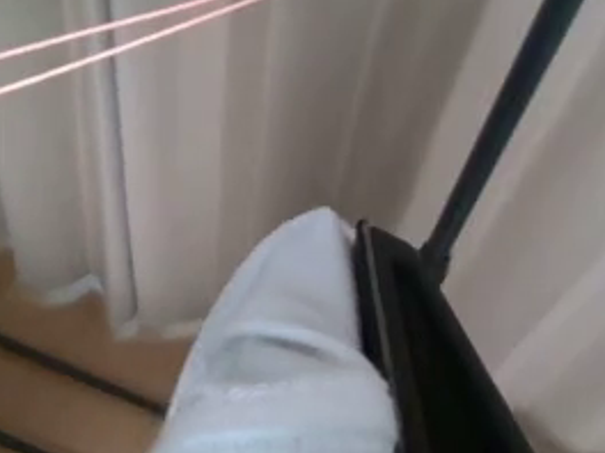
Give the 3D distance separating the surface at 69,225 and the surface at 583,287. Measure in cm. The vector from the surface at 69,225 to the surface at 583,287 has a length of 86.2 cm.
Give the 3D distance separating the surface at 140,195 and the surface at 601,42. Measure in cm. The vector from the surface at 140,195 to the surface at 601,42 has a length of 65.0 cm.
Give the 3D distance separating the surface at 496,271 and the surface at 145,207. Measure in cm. The vector from the surface at 496,271 to the surface at 145,207 has a length of 52.2 cm.
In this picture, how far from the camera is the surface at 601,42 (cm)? The z-distance from the camera to the surface at 601,42 is 76.0 cm.
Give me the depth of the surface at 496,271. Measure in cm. The distance between the lens and the surface at 496,271 is 104.9 cm.
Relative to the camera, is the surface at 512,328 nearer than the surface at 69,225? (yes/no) yes
